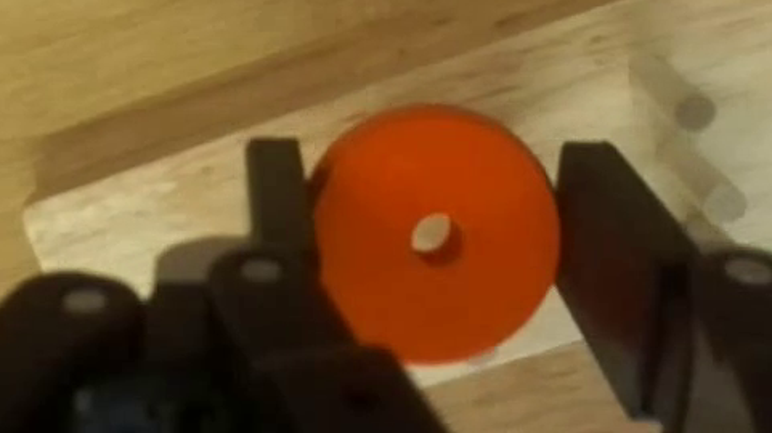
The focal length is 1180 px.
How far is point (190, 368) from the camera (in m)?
0.118
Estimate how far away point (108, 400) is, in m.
0.113
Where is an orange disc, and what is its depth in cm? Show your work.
Location: (437, 218)
Edge pixels: (420, 107), (455, 359)
Span in pixels = √((455 − 420)² + (359 − 107)²) = 254 px
Actual span ≈ 3.5 cm
Distance = focal length × actual span / span in pixels = 1180 × 3.5 / 254 = 16.3 cm
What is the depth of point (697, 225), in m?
0.194
